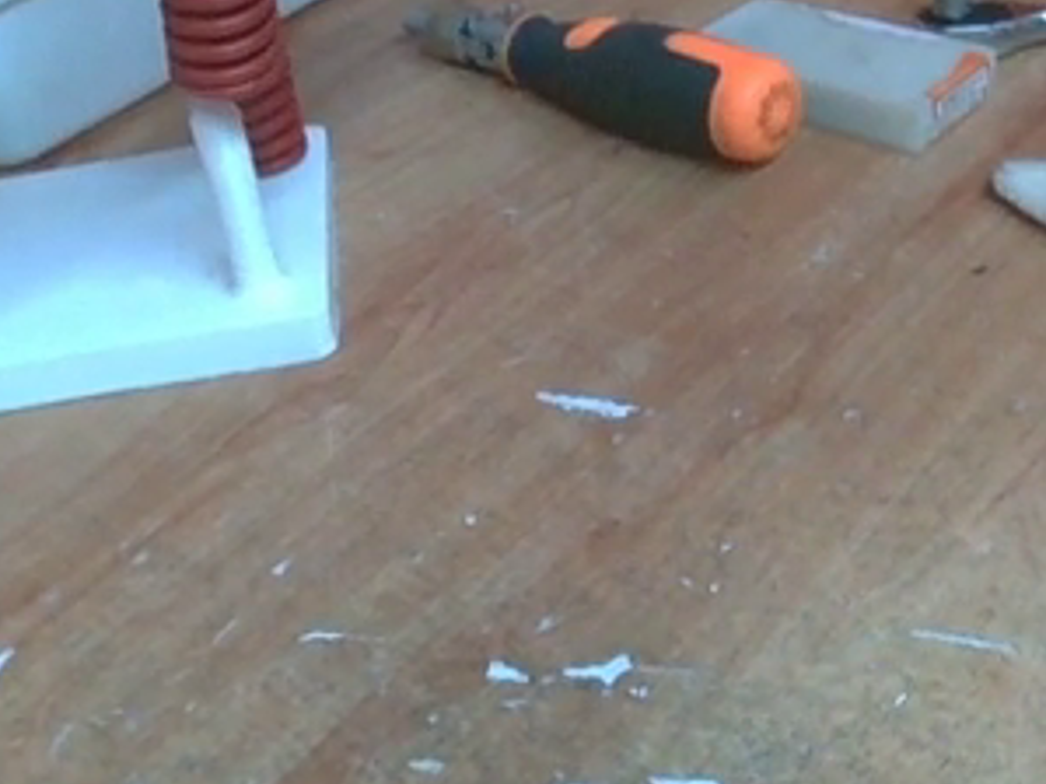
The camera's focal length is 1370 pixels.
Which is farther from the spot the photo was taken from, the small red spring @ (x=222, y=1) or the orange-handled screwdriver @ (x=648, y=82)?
The orange-handled screwdriver
